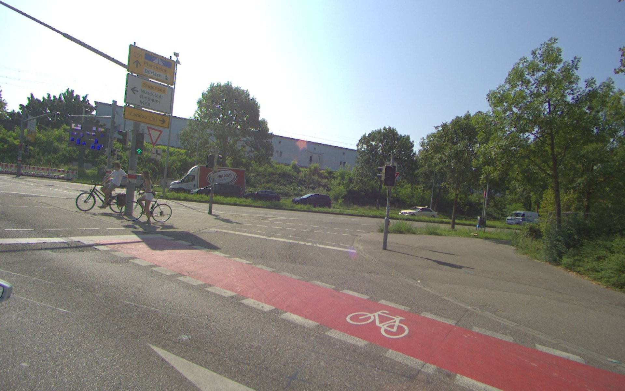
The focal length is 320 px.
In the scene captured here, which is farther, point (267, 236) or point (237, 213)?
point (237, 213)

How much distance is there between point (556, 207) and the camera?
15317 mm

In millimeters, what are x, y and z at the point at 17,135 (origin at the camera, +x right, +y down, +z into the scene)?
(-36200, -8108, 39189)

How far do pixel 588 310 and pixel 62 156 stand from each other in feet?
157

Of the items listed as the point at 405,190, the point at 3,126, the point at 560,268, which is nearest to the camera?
the point at 560,268

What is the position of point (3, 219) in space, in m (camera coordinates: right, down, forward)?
(-8.26, 0.38, 8.56)

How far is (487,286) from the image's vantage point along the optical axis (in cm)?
759

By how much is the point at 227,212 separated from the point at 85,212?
854cm

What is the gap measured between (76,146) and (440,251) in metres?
42.7

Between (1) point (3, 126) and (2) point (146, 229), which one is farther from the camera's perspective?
(1) point (3, 126)

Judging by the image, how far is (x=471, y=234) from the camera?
22888mm

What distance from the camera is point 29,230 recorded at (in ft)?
24.3

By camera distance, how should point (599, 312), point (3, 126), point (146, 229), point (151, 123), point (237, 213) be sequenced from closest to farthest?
point (599, 312)
point (146, 229)
point (151, 123)
point (237, 213)
point (3, 126)

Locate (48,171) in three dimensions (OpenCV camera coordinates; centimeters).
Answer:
(-2823, -337, 3411)

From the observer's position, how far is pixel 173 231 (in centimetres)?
997

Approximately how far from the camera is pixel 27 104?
186ft

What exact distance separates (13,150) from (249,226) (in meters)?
39.3

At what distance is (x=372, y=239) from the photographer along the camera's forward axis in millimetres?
15339

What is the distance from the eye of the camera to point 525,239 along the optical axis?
15.0 m

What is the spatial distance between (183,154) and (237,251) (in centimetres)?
4490

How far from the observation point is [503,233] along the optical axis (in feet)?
86.8

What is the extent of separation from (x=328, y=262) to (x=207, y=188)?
2124cm
